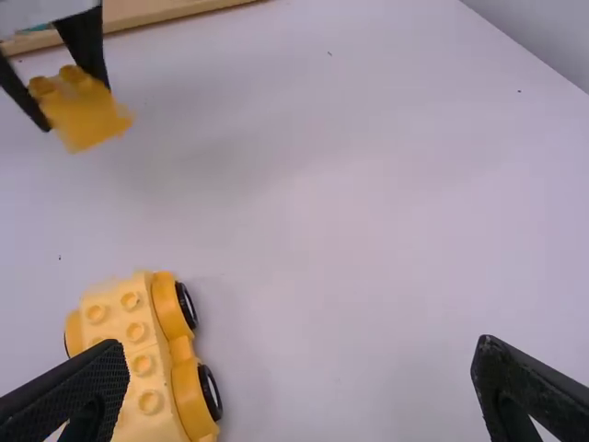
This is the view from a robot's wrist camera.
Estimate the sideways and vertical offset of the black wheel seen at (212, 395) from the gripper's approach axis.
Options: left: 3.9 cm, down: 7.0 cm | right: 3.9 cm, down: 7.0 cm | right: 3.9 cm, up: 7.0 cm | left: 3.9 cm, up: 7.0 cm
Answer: left: 3.9 cm, down: 7.0 cm
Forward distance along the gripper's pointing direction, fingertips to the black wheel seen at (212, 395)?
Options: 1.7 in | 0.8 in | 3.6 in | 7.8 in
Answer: 1.7 in
